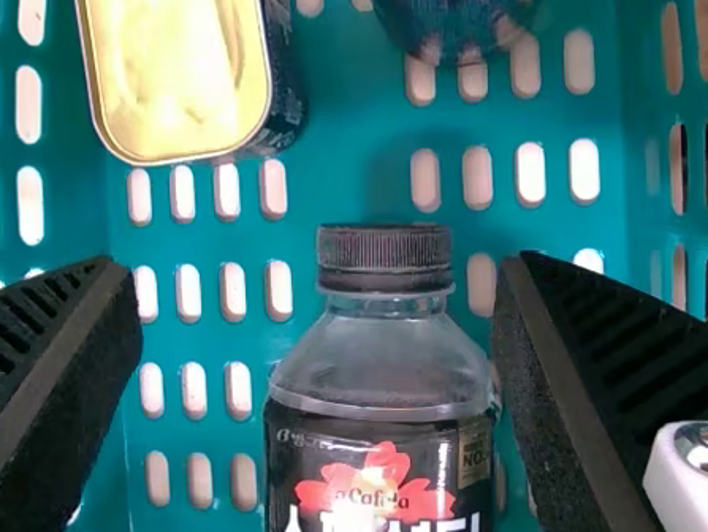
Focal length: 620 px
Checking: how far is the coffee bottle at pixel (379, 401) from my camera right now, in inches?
6.1 in.
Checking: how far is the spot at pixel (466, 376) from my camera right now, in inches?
6.5 in.
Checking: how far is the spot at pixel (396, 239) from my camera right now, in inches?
6.4 in.
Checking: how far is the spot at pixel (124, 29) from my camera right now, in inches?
6.9 in.
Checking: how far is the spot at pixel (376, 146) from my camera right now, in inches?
8.5 in.
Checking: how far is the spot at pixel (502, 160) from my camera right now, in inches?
8.3 in.
